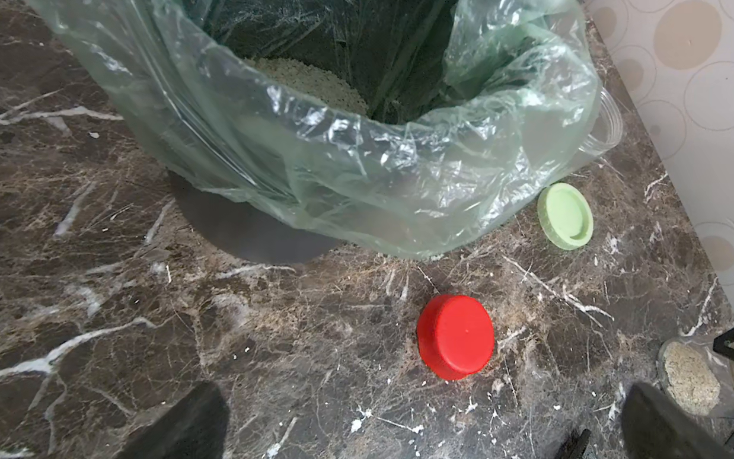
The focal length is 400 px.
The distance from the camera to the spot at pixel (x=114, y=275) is 32.1 cm.
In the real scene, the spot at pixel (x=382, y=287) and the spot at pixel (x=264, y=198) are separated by 21.3 cm, point to point.
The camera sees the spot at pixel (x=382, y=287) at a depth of 38.6 cm.
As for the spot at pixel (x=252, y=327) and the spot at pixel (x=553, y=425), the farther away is the spot at pixel (x=553, y=425).
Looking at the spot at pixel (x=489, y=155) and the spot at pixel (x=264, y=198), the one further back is the spot at pixel (x=264, y=198).
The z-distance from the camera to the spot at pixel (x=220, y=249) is 34.8 cm.
